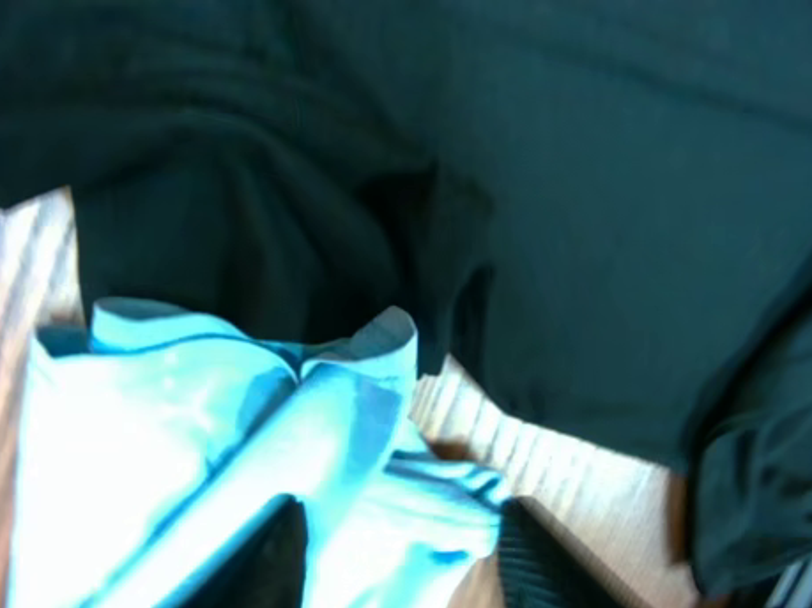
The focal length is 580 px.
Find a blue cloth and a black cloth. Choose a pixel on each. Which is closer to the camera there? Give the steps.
Blue cloth: pixel (190, 421), depth: about 19.7 cm
Black cloth: pixel (643, 186), depth: about 23.1 cm
Comparison: 19.7 < 23.1
Answer: blue cloth
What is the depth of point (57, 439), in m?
0.193
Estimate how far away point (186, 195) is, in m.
0.185
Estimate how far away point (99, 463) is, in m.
0.198
